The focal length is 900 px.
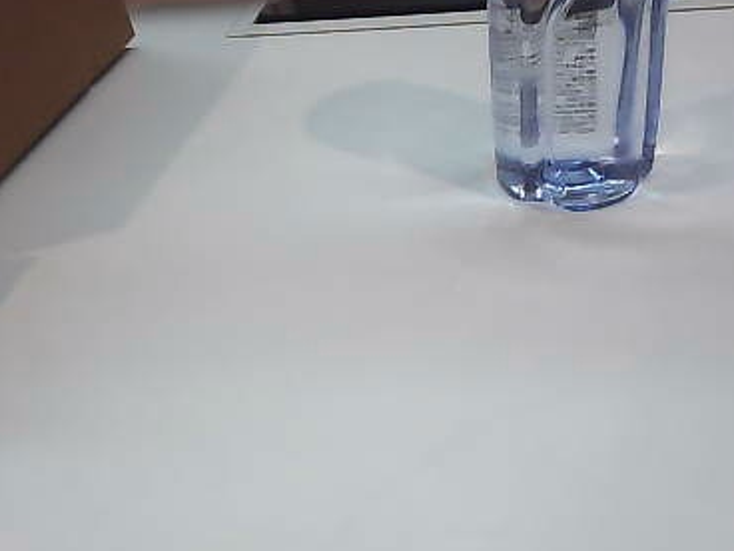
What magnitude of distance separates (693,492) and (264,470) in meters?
0.120

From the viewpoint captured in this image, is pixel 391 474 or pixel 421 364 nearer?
pixel 391 474

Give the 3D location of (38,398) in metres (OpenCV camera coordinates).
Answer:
(-0.111, 0.042, 0.306)

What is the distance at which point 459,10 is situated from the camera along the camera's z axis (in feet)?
1.743

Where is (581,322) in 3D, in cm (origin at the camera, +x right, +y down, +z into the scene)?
(7.1, 1.6, 30.0)

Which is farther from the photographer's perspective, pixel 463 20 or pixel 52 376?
pixel 463 20

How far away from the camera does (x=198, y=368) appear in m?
0.307

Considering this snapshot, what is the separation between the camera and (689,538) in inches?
9.00

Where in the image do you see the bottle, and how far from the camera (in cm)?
[573,24], 31.1 cm

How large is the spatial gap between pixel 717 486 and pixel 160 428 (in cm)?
16.5

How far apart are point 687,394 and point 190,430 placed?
15.2 cm

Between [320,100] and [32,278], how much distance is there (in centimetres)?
17.2

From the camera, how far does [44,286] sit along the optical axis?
1.179 feet

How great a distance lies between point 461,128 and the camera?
0.419 m

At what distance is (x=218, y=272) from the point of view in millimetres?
351

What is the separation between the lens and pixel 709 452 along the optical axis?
25.0 centimetres

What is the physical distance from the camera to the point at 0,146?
1.421 ft
